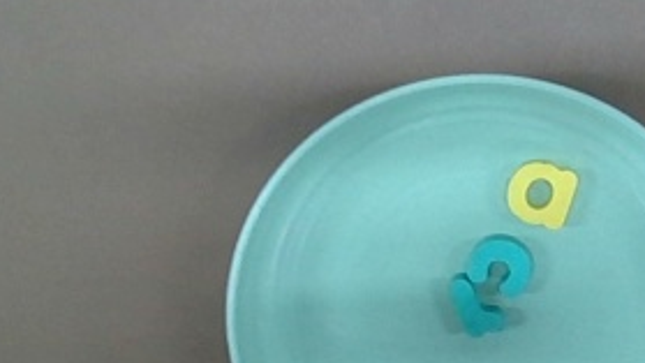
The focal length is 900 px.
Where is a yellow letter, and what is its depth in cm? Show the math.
Location: (551, 213)
Opposite edges: (509, 183), (569, 203)
Size in the image = √((569 − 509)² + (203 − 183)²) = 63 px
True size ≈ 2.4 cm
Distance = focal length × true size ÷ size in the image = 900 × 2.4 ÷ 63 = 34.3 cm
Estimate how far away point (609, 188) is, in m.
0.345
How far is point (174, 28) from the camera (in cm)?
34.7
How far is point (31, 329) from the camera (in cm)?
37.9
